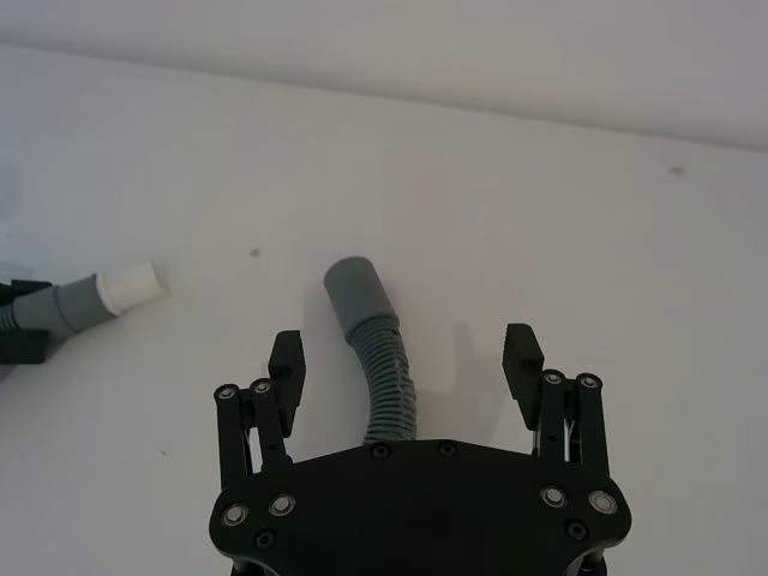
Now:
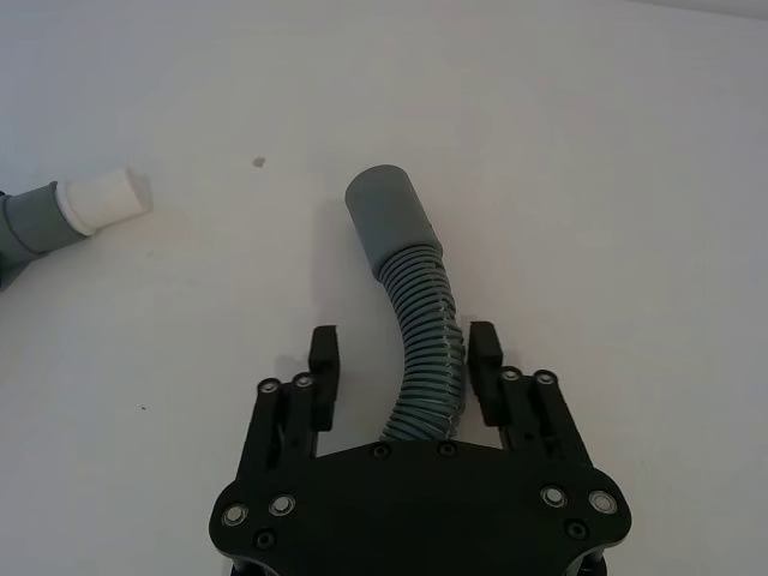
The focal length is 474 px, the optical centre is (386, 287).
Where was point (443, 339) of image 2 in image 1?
[397, 387]
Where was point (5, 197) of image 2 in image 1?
[54, 287]
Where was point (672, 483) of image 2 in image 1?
hidden
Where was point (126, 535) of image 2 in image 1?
[149, 559]
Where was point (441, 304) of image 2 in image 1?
[395, 361]
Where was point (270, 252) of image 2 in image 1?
[265, 327]
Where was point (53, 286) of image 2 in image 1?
[84, 357]
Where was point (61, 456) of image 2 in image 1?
[94, 498]
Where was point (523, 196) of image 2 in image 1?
[466, 278]
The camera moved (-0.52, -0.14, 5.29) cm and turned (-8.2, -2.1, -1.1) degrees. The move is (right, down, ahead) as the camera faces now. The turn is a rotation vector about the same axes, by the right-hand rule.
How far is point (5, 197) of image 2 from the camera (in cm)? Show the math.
Same point in image 1: (54, 287)
Lens distortion: small
With the camera's turn undone = (54, 287) rotated by (8.2, 2.1, 1.1) degrees = (76, 213)
Parallax in x = 76 − 5 = 71 px
Pixels from centre = 76 − 386 = -310 px
Depth = (focal length × move right − pixels from centre × move ahead) / parallax = (474 × (-0.52) − (-310) × 5.29) / 71 = (-246.48 − (-1639.9)) / 71 = 1393.42 / 71 = 19.6 cm
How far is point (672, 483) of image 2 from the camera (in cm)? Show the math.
Same point in image 1: hidden, so can't triangulate
Depth ≈ 14.4 cm
